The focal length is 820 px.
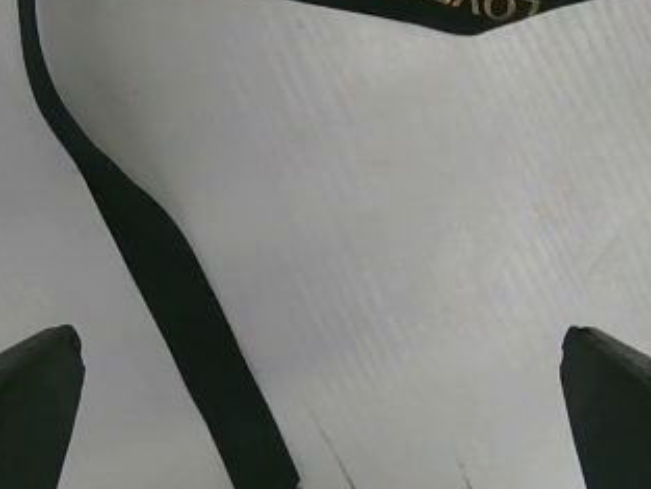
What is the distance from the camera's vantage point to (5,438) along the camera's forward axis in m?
0.12

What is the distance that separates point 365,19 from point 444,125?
0.04m

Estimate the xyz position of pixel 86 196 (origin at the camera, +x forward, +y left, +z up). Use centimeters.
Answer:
(28.2, 8.2, 1.6)

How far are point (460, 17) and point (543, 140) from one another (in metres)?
0.05

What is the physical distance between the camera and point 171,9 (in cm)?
26.3

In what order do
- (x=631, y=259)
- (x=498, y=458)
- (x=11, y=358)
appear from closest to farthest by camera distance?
1. (x=11, y=358)
2. (x=631, y=259)
3. (x=498, y=458)

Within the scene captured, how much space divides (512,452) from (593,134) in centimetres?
12.1

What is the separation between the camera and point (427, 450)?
306 millimetres

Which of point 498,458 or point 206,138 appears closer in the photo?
point 206,138

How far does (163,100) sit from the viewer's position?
272 millimetres

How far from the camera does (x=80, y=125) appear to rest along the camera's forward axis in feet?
0.90

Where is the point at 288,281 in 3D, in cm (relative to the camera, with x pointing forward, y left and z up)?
(28.9, 1.3, -1.3)

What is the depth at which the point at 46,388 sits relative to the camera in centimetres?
13.2

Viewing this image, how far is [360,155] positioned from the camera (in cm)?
27.5

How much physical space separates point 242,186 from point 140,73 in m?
0.05

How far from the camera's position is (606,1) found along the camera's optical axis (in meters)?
0.26

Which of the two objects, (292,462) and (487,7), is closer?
(487,7)

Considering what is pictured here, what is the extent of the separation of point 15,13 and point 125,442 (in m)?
0.16

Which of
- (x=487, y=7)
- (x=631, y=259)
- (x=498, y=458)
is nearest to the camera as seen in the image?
(x=487, y=7)

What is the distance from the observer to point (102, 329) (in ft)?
0.97

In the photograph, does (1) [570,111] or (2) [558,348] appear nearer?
(1) [570,111]

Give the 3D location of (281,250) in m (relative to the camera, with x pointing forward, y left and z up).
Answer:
(0.285, 0.015, -0.002)

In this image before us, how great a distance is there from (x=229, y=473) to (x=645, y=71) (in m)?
0.21
